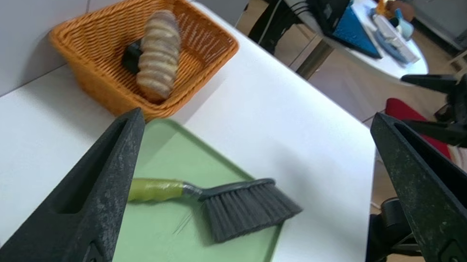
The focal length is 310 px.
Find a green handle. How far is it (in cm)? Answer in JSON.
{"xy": [149, 188], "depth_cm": 40.2}
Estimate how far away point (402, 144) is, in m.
0.10
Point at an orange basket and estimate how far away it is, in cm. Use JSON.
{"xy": [91, 38], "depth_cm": 47.1}
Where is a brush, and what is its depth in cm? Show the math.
Pixel: (247, 205)
Edge pixels: (215, 187), (215, 241)
Span in the image = 241 - 187 = 54 px
Physical span ≈ 7.1 cm
Distance = focal length · physical span / span in the image = 310 · 7.1 / 54 = 40.8 cm
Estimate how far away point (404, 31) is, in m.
1.26
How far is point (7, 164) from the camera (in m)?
0.37
